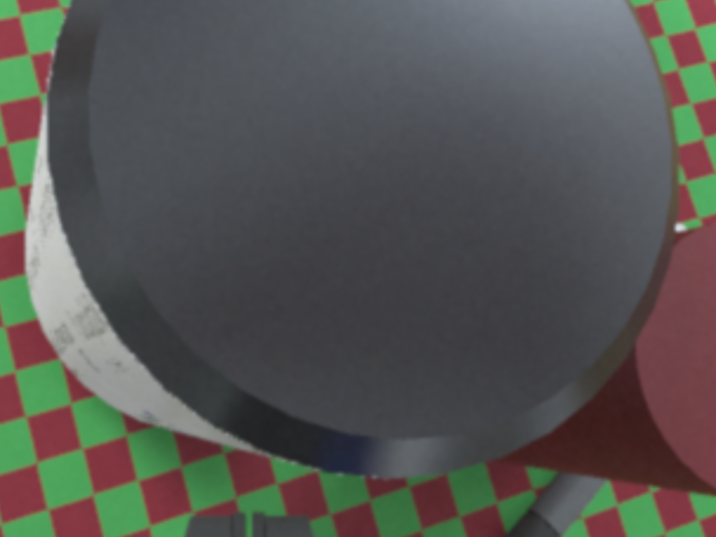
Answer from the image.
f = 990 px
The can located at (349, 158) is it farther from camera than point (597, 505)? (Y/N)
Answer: N
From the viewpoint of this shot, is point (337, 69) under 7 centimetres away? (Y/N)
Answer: N
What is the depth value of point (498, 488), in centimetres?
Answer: 22.6 centimetres
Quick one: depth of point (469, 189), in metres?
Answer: 0.108 metres
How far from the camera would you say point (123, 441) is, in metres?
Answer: 0.200 metres
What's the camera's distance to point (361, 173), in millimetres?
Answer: 105 millimetres
